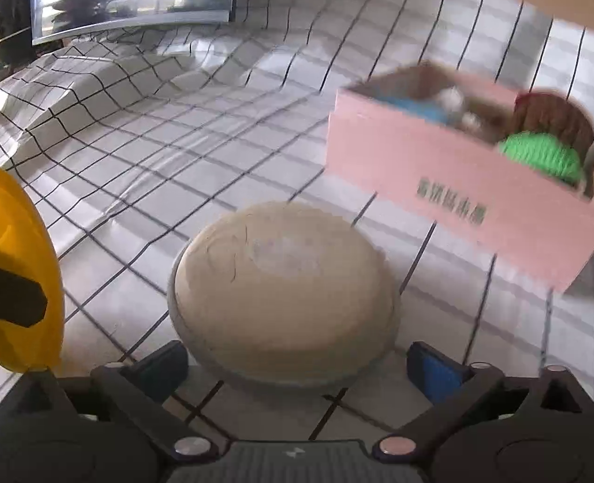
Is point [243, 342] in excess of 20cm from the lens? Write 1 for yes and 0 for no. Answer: 0
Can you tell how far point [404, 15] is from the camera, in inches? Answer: Depth: 14.0in.
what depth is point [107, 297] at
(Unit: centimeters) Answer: I'd say 17.7cm.
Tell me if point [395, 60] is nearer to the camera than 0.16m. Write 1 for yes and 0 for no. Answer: 0
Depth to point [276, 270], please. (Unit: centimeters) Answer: I'd say 12.8cm.
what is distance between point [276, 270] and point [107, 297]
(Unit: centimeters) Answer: roughly 11.3cm
